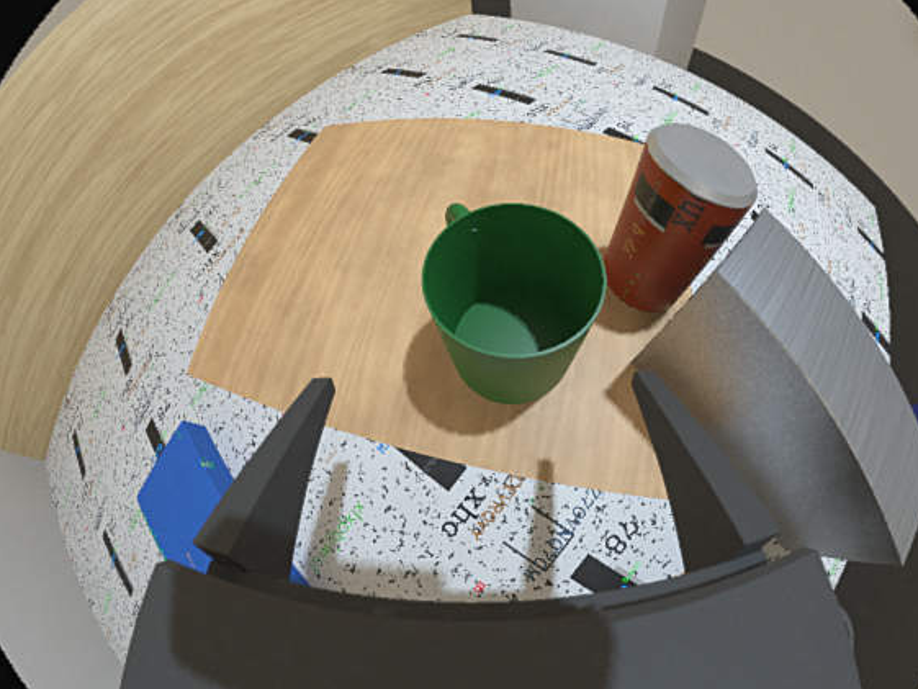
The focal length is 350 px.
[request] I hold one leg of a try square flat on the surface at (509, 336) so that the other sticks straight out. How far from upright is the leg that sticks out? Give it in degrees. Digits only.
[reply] 0
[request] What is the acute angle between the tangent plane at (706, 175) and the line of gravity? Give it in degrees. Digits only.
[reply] 89
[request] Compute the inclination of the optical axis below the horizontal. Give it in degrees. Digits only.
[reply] 67
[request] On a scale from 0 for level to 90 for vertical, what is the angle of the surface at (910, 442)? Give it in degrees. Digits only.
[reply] 0
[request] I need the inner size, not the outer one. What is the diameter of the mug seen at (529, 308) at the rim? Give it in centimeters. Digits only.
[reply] 7.9
